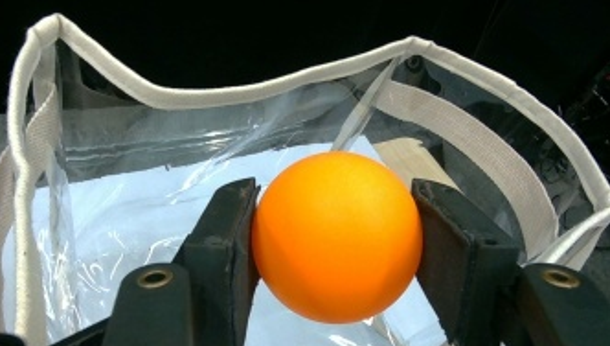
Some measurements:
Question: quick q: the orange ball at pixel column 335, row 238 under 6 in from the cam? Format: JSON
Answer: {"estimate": true}

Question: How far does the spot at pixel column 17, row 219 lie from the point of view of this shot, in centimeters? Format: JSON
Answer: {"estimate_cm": 8.8}

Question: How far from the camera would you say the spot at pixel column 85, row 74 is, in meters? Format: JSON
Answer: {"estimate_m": 0.192}

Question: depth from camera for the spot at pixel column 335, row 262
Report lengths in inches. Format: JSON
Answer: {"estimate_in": 3.2}

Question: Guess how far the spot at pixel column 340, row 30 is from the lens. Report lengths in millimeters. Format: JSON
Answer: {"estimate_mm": 1263}

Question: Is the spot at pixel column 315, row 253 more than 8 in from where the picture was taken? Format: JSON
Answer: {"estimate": false}

